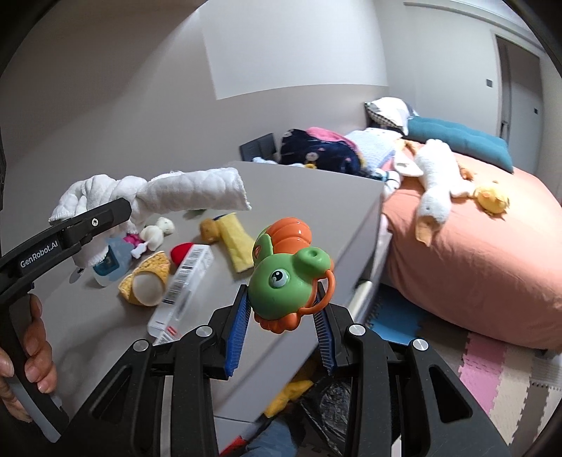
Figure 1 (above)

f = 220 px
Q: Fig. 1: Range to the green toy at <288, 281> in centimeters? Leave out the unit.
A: 9.6
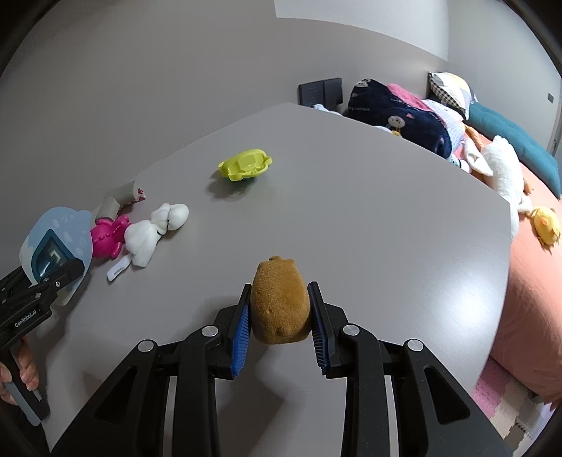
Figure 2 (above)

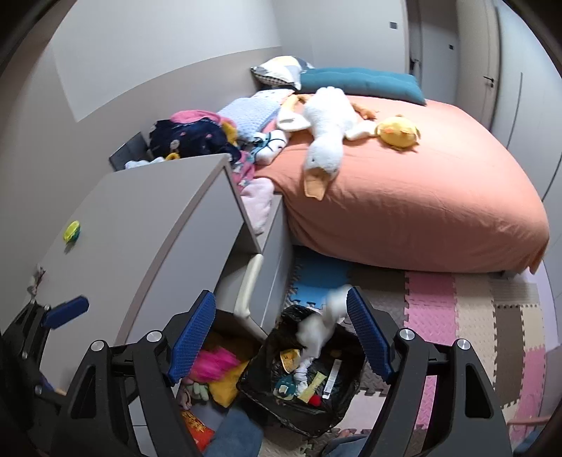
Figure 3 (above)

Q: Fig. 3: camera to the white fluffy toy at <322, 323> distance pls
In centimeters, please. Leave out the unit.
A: 65.4
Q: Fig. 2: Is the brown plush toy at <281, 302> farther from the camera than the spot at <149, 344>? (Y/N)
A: Y
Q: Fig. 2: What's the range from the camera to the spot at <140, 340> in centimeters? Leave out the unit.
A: 13.6
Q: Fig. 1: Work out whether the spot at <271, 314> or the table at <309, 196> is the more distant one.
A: table at <309, 196>
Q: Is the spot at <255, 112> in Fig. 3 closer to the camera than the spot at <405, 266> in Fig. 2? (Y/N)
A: N
